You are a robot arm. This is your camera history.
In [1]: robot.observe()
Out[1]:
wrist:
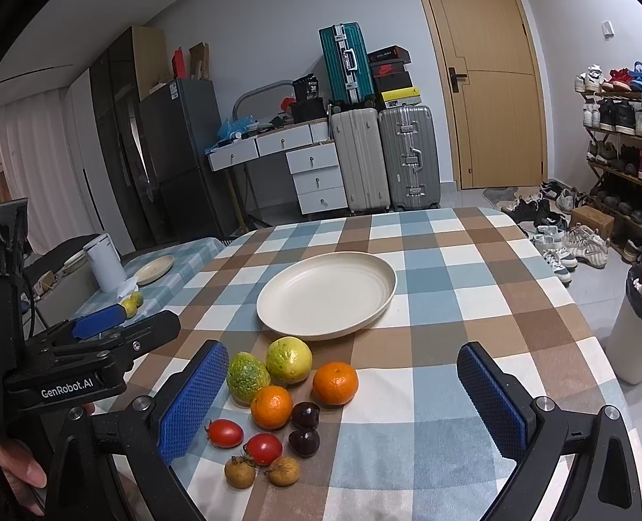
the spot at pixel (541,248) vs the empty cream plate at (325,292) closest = empty cream plate at (325,292)
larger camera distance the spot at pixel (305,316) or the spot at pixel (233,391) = spot at pixel (305,316)
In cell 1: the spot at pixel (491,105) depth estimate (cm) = 196
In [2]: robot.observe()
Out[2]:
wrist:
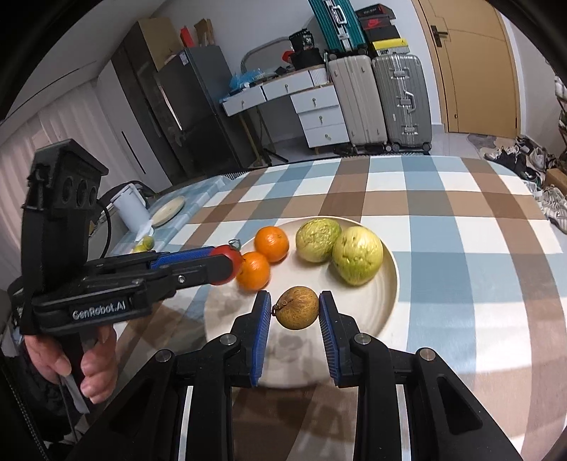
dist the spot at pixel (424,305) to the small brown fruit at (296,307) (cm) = 13
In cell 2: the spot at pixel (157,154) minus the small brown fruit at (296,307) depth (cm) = 246
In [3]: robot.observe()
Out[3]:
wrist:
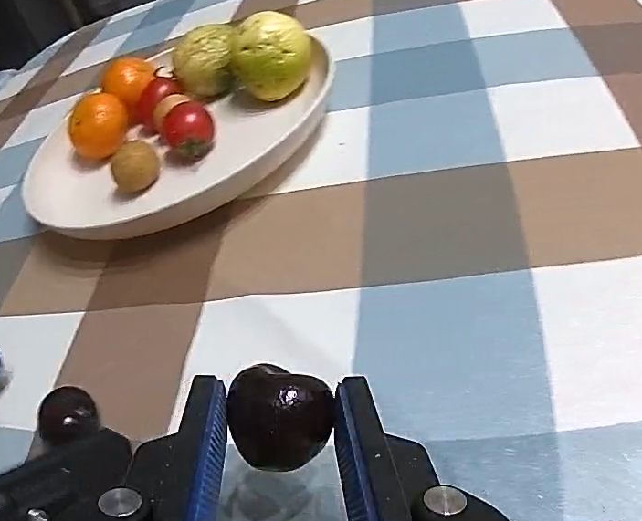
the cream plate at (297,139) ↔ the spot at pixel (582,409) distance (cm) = 18
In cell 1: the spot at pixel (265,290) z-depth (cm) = 43
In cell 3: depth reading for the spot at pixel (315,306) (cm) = 22
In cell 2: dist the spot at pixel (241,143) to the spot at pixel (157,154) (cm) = 155
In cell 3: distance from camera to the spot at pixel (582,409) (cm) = 16
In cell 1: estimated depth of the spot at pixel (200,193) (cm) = 225
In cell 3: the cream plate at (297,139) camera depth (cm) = 27
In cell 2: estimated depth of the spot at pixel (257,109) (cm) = 211
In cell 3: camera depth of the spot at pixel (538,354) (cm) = 18
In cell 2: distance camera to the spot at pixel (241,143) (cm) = 213
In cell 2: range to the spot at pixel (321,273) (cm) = 24
